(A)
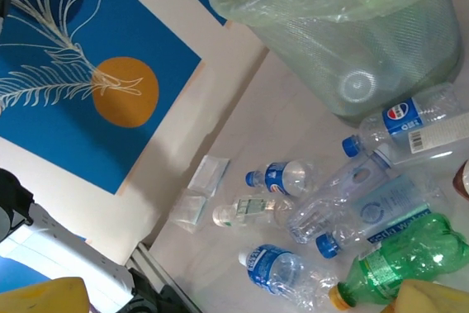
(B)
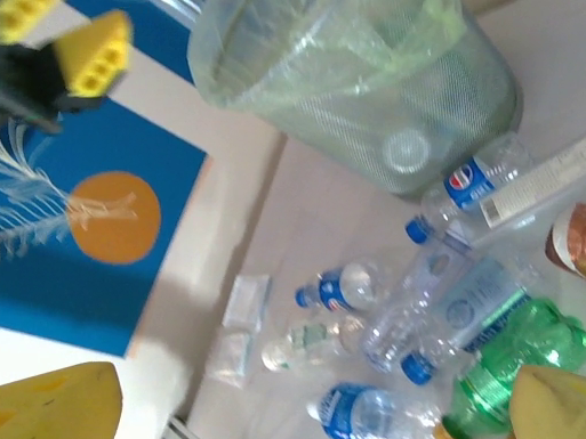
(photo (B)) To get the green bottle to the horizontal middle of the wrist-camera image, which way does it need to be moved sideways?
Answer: left
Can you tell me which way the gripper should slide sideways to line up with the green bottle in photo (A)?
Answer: right
